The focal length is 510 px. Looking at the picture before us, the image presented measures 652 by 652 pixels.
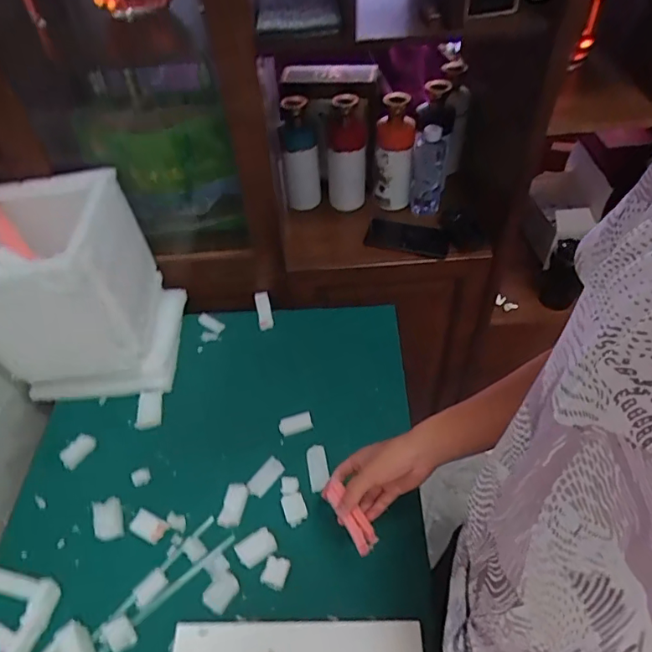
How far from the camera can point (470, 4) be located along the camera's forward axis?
660 mm

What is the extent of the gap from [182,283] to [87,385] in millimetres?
240

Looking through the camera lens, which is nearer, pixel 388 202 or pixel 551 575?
pixel 551 575

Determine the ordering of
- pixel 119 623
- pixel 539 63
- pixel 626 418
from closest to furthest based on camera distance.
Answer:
1. pixel 626 418
2. pixel 119 623
3. pixel 539 63

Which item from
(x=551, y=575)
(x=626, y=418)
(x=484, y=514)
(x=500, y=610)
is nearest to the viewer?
(x=626, y=418)

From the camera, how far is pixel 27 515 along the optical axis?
729mm

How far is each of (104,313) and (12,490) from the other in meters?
0.309

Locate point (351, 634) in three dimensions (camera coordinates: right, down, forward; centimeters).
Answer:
(3.1, 37.4, 62.1)

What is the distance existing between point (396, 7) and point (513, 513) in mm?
735

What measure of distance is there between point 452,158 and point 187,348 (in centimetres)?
62.9

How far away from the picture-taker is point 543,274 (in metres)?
1.152

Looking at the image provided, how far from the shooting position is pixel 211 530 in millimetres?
712

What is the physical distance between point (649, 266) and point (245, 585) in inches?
23.69

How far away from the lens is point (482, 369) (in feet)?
3.914

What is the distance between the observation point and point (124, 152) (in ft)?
2.884

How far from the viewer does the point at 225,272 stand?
94.2 centimetres

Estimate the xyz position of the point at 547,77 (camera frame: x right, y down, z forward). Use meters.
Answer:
(0.309, -0.346, 0.713)

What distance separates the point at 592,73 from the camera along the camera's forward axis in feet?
2.810

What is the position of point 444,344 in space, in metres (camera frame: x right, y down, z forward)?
(0.264, 0.040, 1.139)

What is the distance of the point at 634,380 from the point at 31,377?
2.617 feet

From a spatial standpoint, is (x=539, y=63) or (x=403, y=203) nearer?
(x=539, y=63)

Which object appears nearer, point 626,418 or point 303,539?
point 626,418

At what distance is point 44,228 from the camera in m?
0.766
